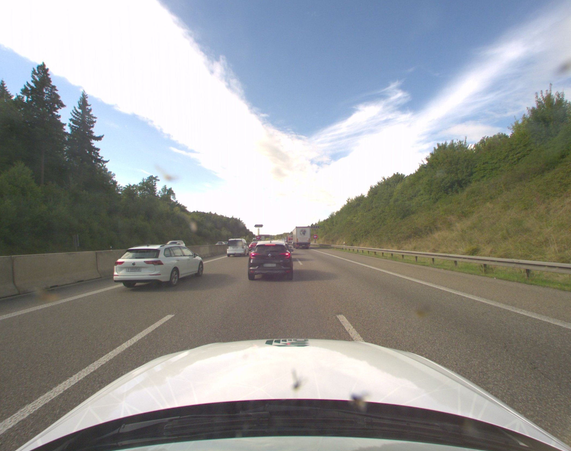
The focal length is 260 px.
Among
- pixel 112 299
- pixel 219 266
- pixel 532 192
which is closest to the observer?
pixel 112 299

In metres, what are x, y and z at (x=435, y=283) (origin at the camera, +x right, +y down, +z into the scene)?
(5.11, 1.97, 8.94)

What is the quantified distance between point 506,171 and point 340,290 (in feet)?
77.8

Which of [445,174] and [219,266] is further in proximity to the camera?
[445,174]

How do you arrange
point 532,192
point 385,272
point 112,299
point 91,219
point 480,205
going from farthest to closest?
point 91,219
point 480,205
point 532,192
point 385,272
point 112,299

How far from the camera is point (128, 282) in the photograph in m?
7.94

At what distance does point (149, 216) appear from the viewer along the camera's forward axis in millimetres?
75898

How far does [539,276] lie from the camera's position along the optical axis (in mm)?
11103

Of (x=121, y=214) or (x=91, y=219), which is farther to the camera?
(x=121, y=214)

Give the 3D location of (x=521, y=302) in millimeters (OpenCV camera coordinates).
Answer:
(5582, 1806, 6181)

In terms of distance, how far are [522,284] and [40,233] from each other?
150 feet

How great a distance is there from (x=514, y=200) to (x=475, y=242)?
640cm

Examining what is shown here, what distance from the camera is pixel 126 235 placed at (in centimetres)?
5051

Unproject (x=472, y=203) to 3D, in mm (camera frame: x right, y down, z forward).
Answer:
(17501, -1986, 24970)

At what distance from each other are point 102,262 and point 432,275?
14.4 meters

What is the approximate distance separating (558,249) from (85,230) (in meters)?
50.5

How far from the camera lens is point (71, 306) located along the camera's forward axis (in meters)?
6.20

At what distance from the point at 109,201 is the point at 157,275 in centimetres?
6166

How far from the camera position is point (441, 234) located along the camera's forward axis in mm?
23076

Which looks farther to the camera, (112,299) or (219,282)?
(219,282)

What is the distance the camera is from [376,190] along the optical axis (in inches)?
2581

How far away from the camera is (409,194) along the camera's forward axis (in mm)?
43091

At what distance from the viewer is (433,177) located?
39126 mm
